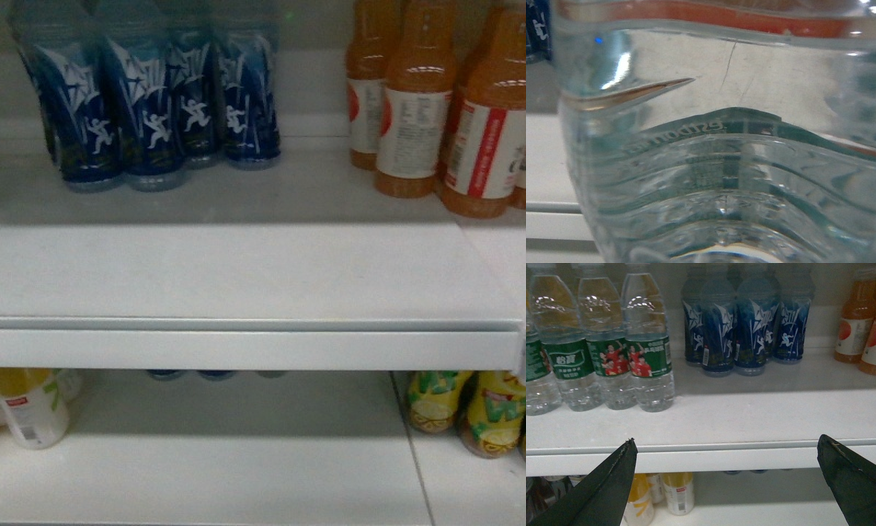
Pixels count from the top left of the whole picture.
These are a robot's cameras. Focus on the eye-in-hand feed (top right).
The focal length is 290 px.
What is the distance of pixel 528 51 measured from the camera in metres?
0.46

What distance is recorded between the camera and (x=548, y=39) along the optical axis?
0.43m

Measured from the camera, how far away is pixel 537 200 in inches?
10.00

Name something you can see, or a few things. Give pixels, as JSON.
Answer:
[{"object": "clear water bottle", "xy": [728, 170]}]

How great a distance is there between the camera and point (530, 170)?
0.926 feet

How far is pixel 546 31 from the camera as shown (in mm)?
424

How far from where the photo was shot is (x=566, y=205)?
0.25m

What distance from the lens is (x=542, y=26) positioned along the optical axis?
422 millimetres
